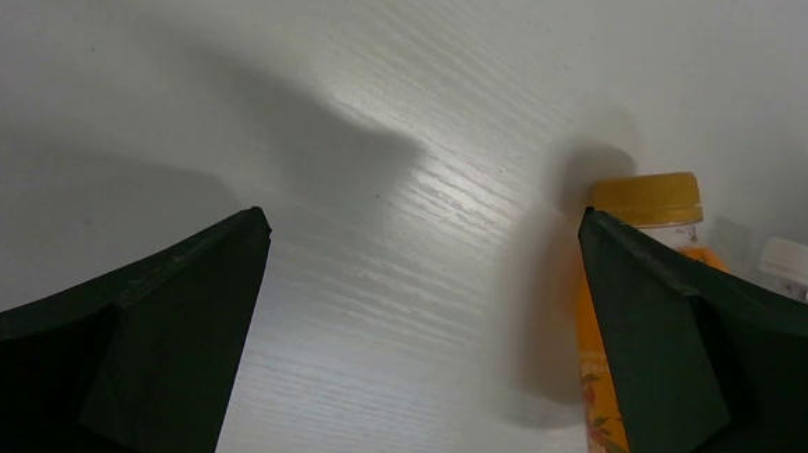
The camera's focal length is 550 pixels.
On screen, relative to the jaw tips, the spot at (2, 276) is lower.
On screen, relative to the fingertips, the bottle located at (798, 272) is lower.
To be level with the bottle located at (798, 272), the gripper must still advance 0.030 metres.
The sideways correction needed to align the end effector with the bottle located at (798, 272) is 0.161 metres to the right.
